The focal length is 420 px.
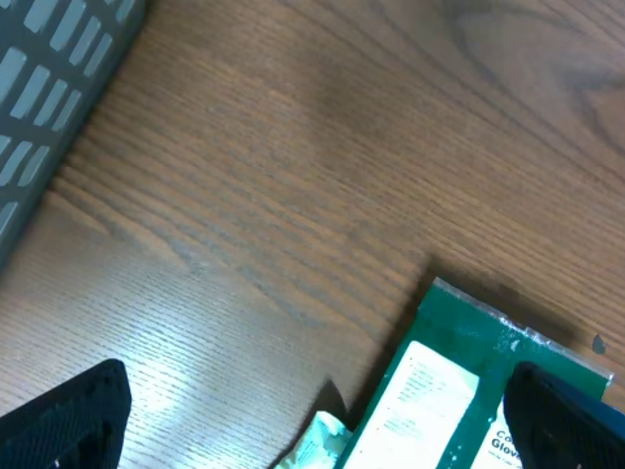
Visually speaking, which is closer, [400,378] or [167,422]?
[400,378]

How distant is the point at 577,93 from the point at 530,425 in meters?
0.323

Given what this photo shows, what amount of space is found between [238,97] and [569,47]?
25.5cm

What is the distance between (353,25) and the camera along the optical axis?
1.001 ft

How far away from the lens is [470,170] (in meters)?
0.317

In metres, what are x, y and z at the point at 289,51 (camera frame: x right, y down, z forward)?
(-0.016, -0.131, 0.302)

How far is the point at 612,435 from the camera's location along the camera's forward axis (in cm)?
6.3

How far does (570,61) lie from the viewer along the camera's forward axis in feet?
1.054

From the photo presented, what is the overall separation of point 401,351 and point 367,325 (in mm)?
37

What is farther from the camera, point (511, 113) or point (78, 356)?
point (511, 113)

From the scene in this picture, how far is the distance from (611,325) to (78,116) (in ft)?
1.368

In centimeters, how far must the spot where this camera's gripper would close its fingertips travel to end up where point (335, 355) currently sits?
22.5

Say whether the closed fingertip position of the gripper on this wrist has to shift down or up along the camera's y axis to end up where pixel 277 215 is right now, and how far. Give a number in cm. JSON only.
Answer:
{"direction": "up", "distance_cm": 4.7}

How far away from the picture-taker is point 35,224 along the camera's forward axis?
29.0 cm

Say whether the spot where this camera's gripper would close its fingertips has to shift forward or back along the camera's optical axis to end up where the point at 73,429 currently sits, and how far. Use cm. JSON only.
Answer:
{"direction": "back", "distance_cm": 1.9}

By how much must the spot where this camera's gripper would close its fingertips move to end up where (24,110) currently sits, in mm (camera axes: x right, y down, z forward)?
(-136, -93, 104)

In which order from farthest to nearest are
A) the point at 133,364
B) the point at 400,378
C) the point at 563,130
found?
the point at 563,130
the point at 133,364
the point at 400,378

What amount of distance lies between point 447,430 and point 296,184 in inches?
7.67

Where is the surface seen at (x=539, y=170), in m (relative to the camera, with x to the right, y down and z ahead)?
(0.174, -0.049, 0.322)

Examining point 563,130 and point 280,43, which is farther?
point 563,130

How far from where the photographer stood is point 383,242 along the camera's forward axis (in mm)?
312

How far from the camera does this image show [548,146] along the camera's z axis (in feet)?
1.055

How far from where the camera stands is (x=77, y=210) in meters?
0.292

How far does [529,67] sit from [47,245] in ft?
1.229

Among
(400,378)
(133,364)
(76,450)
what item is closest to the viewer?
(76,450)

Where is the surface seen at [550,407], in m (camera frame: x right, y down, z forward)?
(0.044, 0.032, 0.077)

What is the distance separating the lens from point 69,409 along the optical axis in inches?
2.95
